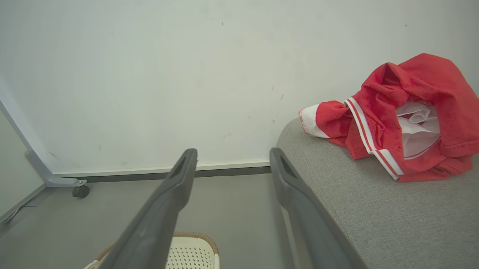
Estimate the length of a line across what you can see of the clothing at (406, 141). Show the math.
True size ≈ 17.8 cm
Edge pixels: (369, 75), (427, 179)
Size in pixels = sqrt((427 - 369)^2 + (179 - 75)^2) = 119 px
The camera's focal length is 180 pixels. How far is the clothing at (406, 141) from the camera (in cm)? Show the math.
Depth = focal length * true size / size in pixels = 180 * 17.8 / 119 = 26.9 cm
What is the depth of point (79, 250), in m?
0.584
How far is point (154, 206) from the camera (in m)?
0.072
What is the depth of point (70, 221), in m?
0.684
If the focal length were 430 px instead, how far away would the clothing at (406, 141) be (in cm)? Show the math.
Depth = focal length * true size / size in pixels = 430 * 17.8 / 119 = 64.3 cm
